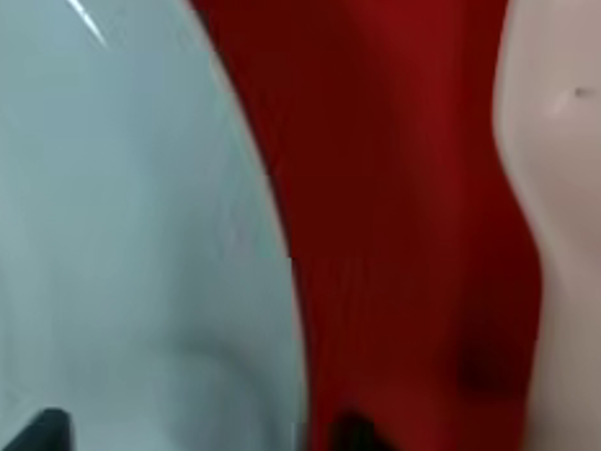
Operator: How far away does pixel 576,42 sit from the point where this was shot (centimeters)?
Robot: 9.4 cm
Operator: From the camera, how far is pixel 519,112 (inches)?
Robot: 3.8 in
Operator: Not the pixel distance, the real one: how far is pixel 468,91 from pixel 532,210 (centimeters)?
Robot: 1.6 cm
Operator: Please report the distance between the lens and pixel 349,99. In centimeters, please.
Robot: 10.2 cm
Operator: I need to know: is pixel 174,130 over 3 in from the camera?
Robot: yes
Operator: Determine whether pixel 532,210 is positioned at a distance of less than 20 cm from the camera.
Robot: yes
